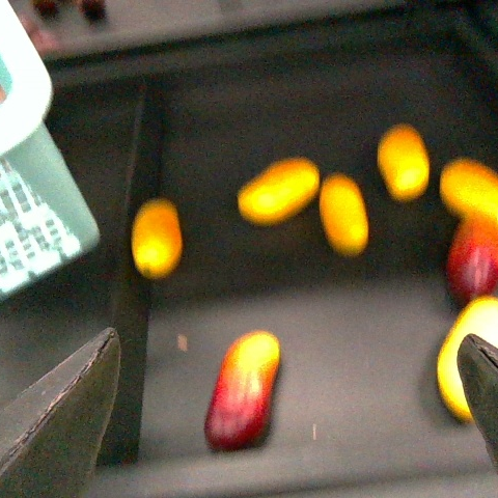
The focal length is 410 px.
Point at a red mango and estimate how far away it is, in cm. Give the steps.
Pixel: (239, 410)
Edge pixels: (229, 450), (259, 331)
Size in the image = sqrt((259 - 229)^2 + (450 - 331)^2) = 123 px
True size ≈ 12.8 cm
Distance = focal length * true size / size in the image = 410 * 12.8 / 123 = 42.7 cm
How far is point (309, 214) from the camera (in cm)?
59.1
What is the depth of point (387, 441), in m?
0.40
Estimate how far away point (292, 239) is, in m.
0.57
